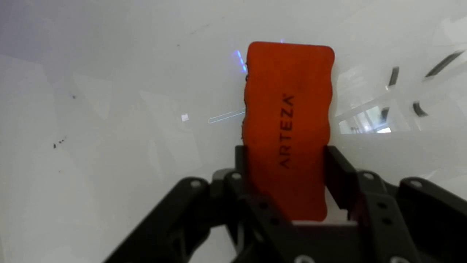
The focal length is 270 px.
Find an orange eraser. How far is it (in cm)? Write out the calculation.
Pixel: (289, 88)
Edges: (242, 129), (329, 133)
Span in the image = sqrt((329 - 242)**2 + (133 - 129)**2) = 87 px
Real span ~ 5.3 cm
Depth = focal length * real span / span in the image = 270 * 5.3 / 87 = 16.4 cm
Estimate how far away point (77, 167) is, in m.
0.290
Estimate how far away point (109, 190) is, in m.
0.273
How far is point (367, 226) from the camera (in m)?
0.087
